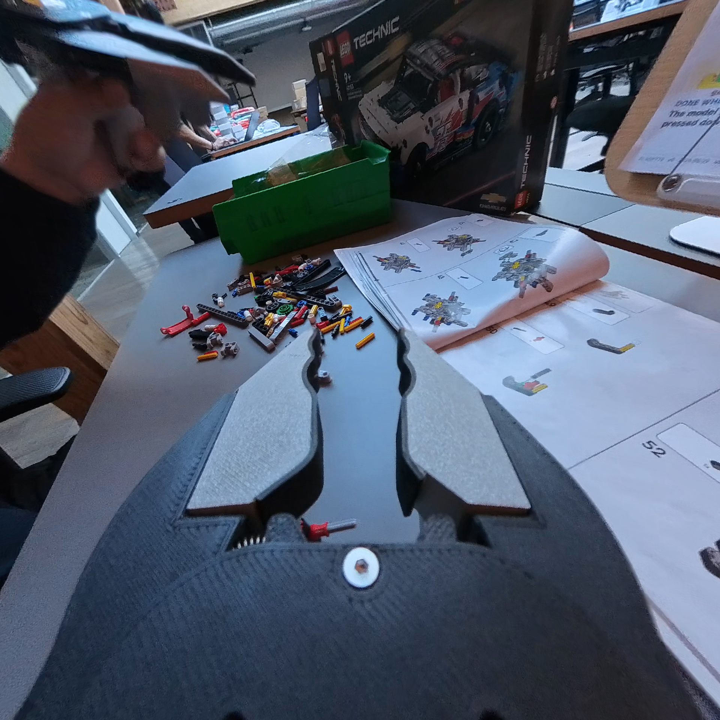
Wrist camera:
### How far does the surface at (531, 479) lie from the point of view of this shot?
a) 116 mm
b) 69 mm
b)

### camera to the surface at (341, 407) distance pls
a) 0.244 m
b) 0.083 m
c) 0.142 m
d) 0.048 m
a)

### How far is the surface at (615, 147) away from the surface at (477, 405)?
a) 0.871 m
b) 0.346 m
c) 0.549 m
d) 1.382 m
b)

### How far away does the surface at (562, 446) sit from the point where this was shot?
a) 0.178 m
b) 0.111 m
a)

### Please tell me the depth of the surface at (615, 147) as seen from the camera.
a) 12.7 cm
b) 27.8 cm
b)

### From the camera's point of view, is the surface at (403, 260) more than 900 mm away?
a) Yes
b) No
b)

